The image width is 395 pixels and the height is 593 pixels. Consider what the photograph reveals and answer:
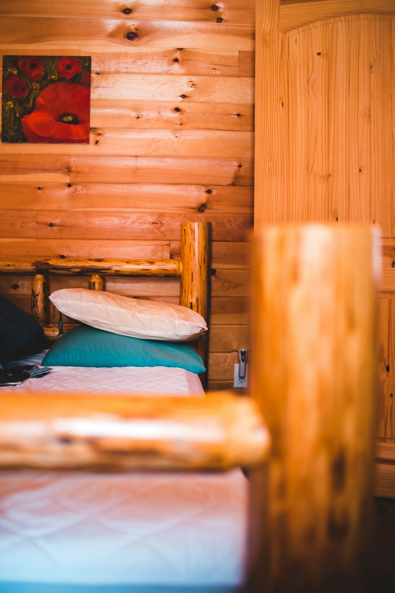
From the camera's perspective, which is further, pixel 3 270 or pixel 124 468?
pixel 3 270

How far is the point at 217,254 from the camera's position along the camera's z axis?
212cm

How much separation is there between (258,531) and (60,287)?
1853mm

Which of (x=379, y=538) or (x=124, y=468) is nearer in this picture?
(x=124, y=468)

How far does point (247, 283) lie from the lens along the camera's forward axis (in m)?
2.06

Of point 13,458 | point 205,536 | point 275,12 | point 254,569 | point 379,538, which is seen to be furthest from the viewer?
point 275,12

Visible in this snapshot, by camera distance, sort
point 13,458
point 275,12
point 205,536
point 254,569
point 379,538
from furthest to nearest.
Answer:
point 275,12, point 379,538, point 205,536, point 254,569, point 13,458

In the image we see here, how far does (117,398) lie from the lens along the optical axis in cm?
43

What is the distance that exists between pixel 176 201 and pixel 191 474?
1.61m

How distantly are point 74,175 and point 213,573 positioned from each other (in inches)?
77.6

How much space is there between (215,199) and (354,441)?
5.99 feet

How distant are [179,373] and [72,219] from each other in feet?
3.85

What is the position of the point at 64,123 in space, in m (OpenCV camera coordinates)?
(-0.71, -0.92, 2.03)

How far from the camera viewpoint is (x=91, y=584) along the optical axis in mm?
554

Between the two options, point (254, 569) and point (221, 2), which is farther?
point (221, 2)

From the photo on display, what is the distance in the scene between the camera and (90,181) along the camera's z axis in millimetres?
2066

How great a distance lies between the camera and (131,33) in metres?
2.03

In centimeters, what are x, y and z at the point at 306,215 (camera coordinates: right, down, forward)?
(51, -38, 177)

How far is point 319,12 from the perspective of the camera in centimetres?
173

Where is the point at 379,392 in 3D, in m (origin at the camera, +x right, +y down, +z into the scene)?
(0.82, 0.43, 1.70)

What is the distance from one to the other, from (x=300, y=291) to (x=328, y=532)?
0.86 feet

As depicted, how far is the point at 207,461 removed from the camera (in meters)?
0.39

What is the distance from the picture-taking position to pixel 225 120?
2082 millimetres
